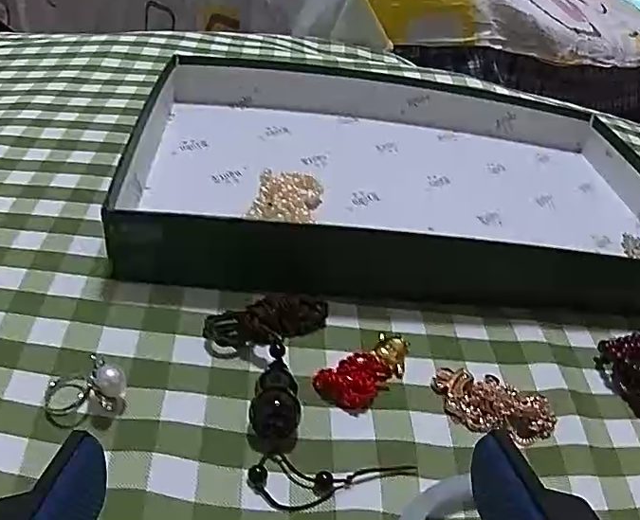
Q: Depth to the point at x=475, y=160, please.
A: 39.0cm.
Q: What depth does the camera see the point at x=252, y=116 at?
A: 39.0cm.
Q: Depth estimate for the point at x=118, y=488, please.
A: 16.0cm.
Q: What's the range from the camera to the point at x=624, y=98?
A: 125.5cm.
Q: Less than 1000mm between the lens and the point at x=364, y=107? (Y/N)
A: Y.
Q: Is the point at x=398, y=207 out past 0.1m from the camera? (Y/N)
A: Y.
